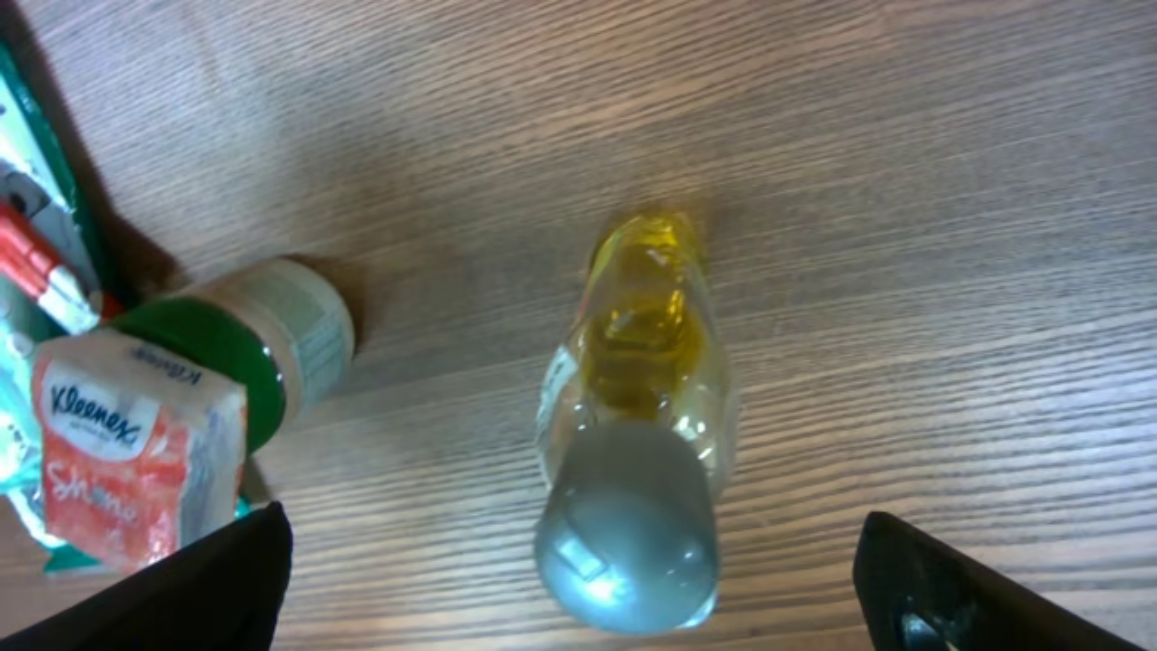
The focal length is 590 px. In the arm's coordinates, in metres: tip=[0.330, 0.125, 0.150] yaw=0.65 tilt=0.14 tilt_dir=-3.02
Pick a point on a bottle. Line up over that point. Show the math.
Bottle: at (640, 405)
Going straight down, the gripper lands at: (571, 539)
Gap right in the image ≈ 0.011 m
Gap up in the image ≈ 0.011 m
Image right, in the arm's axes = (cos(yaw), sin(yaw)) = (cos(0.65), sin(0.65)) = (0.796, 0.605)
Image up, in the arm's axes = (-sin(yaw), cos(yaw)) = (-0.605, 0.796)
Move = gap right * image right + gap up * image up = 0.011 * (0.796, 0.605) + 0.011 * (-0.605, 0.796) = (0.002, 0.015) m
Target = tip + move = (0.330, 0.125) + (0.002, 0.015) = (0.332, 0.140) m
Distance to move = sqrt(0.002^2 + 0.015^2) = 0.015 m
Lined up before the move (within 0.02 m)? 0.015 < 0.02, so yes
